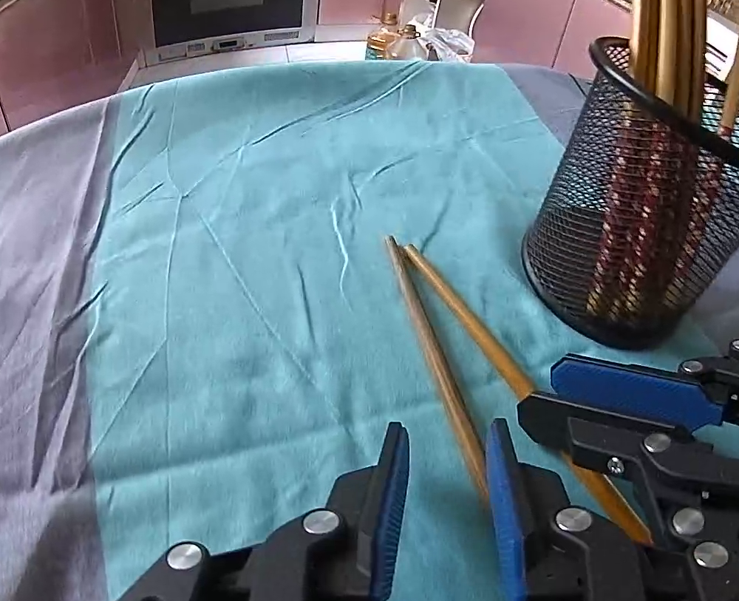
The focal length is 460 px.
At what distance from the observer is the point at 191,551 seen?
6.9cm

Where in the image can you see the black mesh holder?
(655, 254)

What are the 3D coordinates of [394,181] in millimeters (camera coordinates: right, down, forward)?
(11, -54, 202)

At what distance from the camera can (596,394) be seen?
128 millimetres

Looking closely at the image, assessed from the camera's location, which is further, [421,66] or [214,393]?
[421,66]

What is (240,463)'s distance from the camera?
121 mm

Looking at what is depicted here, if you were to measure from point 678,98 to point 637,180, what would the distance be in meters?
0.04

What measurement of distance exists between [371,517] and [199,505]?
0.06 meters

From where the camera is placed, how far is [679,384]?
4.19 inches

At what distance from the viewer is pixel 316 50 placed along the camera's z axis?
79.37 inches

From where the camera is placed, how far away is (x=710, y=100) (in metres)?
0.12

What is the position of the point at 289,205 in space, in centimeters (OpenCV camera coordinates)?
(-3.4, -4.0, 18.8)

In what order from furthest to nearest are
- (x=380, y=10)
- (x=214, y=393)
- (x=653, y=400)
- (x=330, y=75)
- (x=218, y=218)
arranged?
(x=380, y=10)
(x=330, y=75)
(x=218, y=218)
(x=214, y=393)
(x=653, y=400)

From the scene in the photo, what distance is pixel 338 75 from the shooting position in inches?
9.93

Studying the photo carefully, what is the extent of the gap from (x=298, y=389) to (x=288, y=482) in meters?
0.03

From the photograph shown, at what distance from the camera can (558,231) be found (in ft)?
0.50

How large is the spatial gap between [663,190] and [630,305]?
47mm

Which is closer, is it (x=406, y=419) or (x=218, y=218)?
(x=406, y=419)
